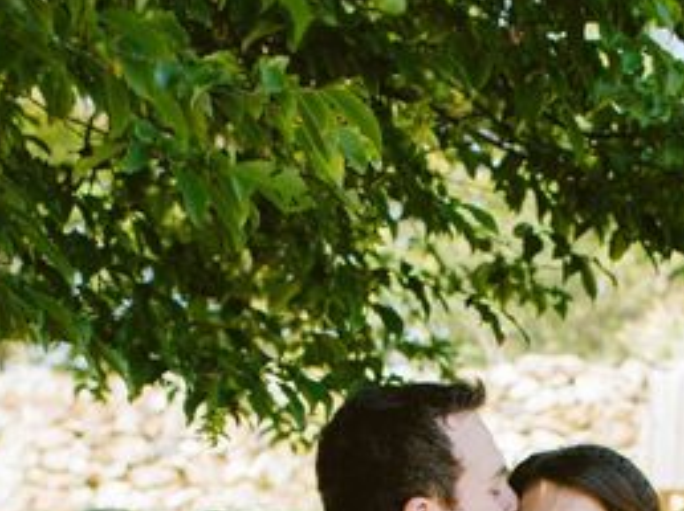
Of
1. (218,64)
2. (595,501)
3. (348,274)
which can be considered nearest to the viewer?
(218,64)

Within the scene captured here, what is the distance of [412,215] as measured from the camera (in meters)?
4.37

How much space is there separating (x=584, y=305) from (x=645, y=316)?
35.4 inches

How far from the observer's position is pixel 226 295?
4667 mm

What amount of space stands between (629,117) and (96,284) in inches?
59.9

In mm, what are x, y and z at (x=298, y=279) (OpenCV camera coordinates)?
(-122, 69, 4489)

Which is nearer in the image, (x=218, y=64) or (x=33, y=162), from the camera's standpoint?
(x=218, y=64)

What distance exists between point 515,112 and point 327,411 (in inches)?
37.9

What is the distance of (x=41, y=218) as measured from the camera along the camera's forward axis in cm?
343

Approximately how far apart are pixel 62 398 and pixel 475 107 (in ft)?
33.5

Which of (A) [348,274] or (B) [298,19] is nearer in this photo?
(B) [298,19]

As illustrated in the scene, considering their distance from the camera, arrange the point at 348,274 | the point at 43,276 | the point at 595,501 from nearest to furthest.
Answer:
the point at 595,501
the point at 43,276
the point at 348,274

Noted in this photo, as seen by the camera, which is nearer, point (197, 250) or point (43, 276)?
point (43, 276)

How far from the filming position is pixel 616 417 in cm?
1479

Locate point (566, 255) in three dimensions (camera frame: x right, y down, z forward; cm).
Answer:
(70, 0, 485)

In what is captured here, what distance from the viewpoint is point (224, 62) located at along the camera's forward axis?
2.56 meters

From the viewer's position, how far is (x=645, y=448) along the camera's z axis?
46.8ft

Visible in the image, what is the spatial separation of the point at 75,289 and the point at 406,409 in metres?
1.31

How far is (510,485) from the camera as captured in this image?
305cm

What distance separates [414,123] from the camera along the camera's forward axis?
14.0 ft

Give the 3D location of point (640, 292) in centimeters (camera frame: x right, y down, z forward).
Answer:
(431, 53, 2234)

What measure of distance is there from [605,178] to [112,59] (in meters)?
2.47

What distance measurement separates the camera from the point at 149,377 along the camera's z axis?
3921 millimetres
